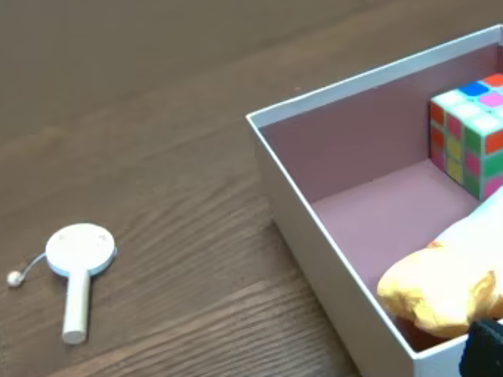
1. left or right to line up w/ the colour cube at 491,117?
Right
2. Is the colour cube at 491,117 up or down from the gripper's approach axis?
Down
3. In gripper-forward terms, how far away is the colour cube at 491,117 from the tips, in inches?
8.5 in
